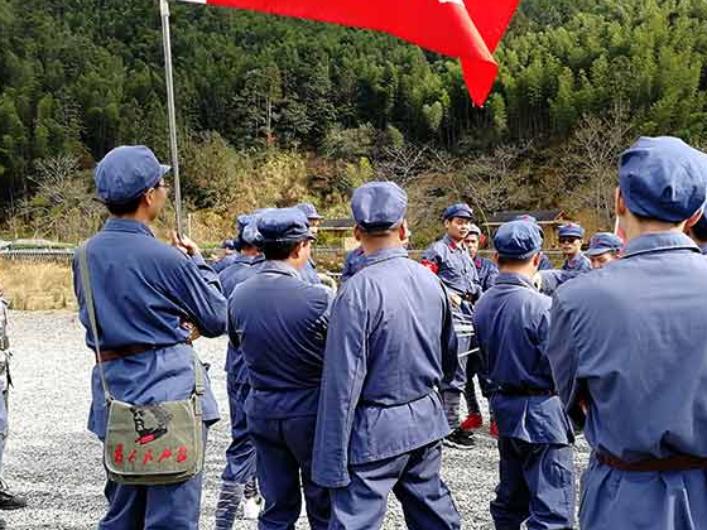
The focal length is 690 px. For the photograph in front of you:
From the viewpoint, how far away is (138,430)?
285cm

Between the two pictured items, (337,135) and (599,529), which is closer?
(599,529)

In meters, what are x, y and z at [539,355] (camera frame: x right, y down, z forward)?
(0.93, 0.45, 3.39)

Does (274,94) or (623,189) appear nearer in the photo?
(623,189)

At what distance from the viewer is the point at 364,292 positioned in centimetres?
305

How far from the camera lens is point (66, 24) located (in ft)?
240

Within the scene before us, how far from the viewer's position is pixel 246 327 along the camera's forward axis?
3423 mm

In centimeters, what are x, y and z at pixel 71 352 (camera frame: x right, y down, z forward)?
(-503, 158, 1249)

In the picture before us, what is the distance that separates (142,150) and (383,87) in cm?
5494

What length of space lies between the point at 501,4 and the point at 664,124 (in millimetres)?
40807

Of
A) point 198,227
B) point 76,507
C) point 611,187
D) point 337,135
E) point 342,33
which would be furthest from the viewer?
point 342,33

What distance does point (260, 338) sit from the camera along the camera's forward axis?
3373mm

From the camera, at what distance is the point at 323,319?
3355mm

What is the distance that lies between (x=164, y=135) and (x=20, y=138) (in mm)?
10192

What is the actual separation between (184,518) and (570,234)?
5334mm

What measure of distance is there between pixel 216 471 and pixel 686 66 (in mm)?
46109

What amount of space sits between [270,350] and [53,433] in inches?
195

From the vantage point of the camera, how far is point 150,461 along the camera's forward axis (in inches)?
111

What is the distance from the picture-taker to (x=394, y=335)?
120 inches

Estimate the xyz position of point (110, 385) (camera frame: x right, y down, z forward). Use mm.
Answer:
(-1032, 516, 2958)

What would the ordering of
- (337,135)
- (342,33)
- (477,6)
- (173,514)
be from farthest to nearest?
(342,33)
(337,135)
(477,6)
(173,514)

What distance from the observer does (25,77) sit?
2363 inches

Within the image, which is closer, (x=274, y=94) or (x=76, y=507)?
(x=76, y=507)
